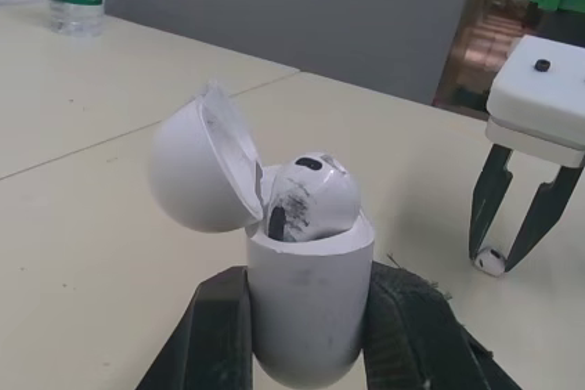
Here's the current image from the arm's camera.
the seated earbud @ (x=310, y=197) depth (from camera):
8cm
